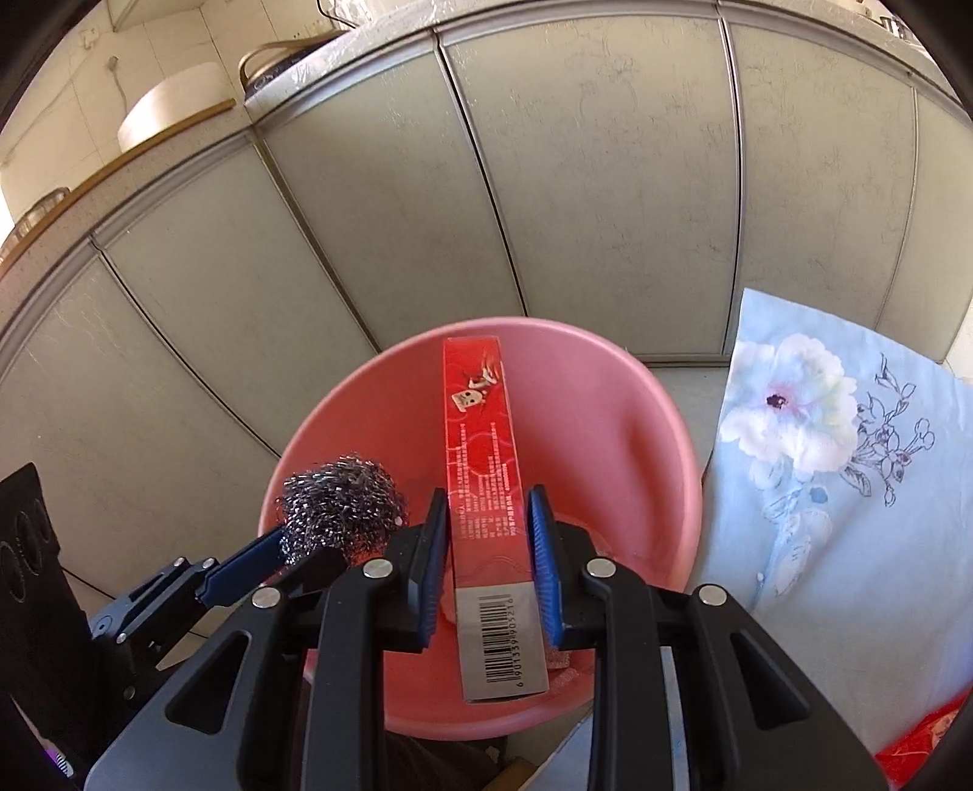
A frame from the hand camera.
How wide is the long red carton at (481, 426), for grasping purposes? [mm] 23 mm
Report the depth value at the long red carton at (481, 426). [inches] 5.4 in
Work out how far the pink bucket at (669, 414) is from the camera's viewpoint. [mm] 150 mm
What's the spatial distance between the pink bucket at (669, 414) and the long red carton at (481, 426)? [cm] 8.3 cm
